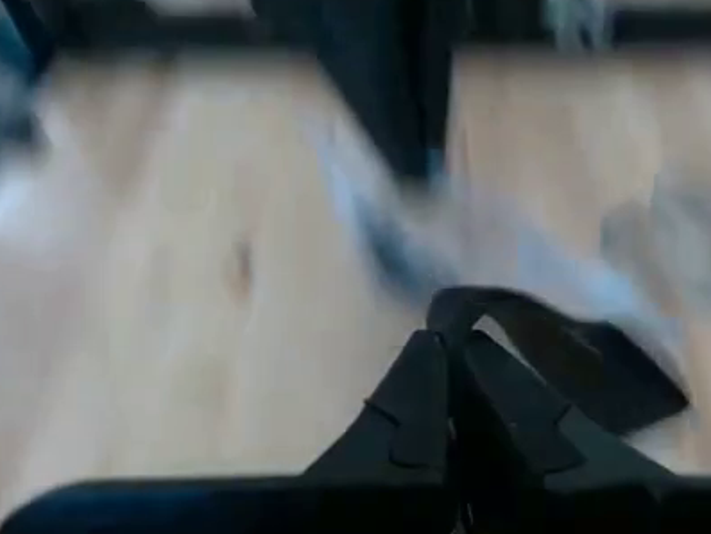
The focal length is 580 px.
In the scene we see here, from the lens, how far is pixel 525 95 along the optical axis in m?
0.415

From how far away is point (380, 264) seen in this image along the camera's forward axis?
327mm

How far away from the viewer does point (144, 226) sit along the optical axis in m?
0.359

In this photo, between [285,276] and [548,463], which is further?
[285,276]

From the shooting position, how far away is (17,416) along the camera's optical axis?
28.6 centimetres

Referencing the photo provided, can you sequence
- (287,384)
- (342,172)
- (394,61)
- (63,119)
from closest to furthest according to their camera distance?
(394,61) < (287,384) < (342,172) < (63,119)

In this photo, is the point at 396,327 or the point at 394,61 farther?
the point at 396,327

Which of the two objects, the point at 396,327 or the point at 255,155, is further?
the point at 255,155

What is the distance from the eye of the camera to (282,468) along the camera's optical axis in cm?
25.9

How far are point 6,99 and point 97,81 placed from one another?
0.066 m

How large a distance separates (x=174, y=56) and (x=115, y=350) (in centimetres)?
27.2

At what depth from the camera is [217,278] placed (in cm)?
32.9

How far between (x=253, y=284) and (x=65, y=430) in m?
0.113

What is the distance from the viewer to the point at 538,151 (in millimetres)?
377

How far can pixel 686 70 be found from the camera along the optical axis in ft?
1.386

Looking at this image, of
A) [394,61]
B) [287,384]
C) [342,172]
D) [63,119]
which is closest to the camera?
[394,61]

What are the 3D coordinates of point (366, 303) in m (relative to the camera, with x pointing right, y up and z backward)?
(0.007, -0.020, -0.311)

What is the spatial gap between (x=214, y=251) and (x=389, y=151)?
19.2cm

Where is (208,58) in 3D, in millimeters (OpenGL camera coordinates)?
(-116, 166, -471)

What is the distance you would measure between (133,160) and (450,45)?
0.293 meters

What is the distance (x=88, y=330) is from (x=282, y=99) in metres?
0.213

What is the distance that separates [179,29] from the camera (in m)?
0.476

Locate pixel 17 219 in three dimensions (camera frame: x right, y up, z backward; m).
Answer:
(-0.206, 0.029, -0.370)
